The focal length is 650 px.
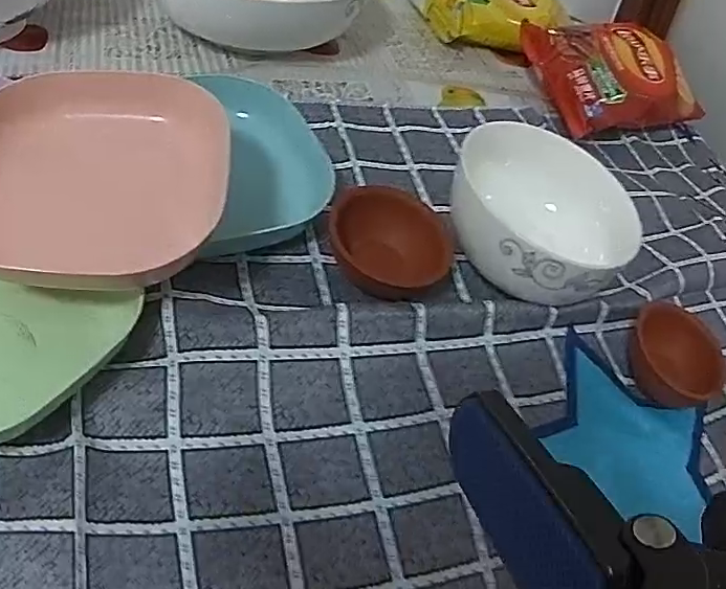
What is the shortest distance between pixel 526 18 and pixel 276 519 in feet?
1.713

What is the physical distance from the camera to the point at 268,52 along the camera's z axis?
0.488 m

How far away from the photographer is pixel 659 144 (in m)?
0.576

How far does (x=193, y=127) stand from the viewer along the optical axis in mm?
321

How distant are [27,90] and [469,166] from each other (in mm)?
259

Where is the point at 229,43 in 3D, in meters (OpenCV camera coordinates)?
(-0.095, -0.189, 0.452)

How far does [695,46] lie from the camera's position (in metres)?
0.711

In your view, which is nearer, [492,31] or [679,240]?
[679,240]

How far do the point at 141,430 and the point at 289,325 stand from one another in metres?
0.085

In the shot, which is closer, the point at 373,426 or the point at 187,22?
the point at 373,426

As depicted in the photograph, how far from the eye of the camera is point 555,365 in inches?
14.18

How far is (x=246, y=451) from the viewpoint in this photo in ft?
0.912

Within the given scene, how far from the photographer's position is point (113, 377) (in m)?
0.268

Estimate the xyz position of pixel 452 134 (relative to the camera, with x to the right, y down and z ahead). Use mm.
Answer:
(69, -116, 469)

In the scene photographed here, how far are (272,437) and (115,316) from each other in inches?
3.58

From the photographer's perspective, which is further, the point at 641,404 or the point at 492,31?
the point at 492,31

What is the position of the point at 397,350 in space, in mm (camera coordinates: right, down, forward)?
(18, 29, 330)

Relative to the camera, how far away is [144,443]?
262mm

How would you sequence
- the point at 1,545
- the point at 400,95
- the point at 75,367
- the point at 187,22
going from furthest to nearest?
the point at 400,95 > the point at 187,22 > the point at 75,367 > the point at 1,545

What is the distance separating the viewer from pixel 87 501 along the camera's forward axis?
236 mm

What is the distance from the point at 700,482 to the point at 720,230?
0.754 ft

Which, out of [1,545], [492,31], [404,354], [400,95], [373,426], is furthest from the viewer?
[492,31]

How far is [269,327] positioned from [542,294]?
15.2 cm
